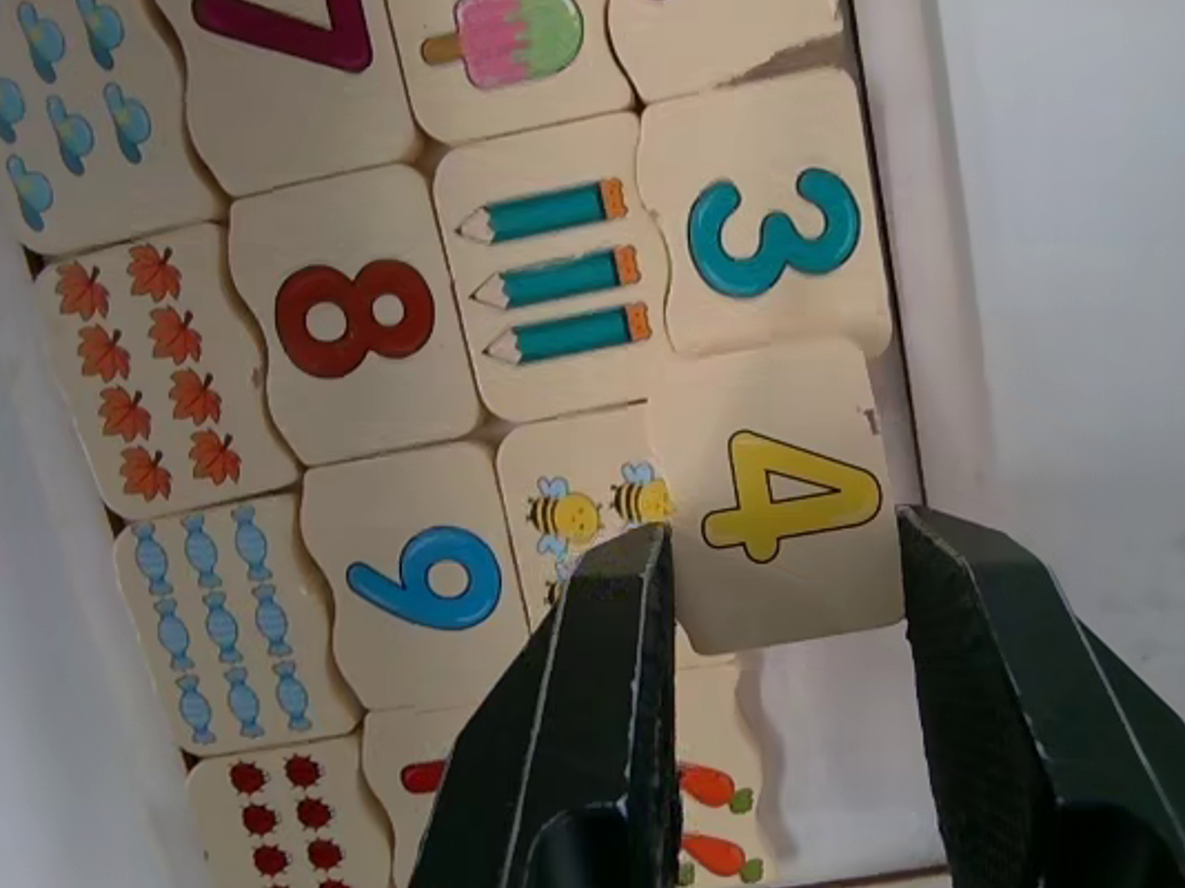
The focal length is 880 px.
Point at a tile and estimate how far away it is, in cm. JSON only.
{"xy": [336, 258], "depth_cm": 11.5}
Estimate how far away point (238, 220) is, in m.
0.115
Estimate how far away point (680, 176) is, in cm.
11.1
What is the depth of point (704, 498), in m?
0.102
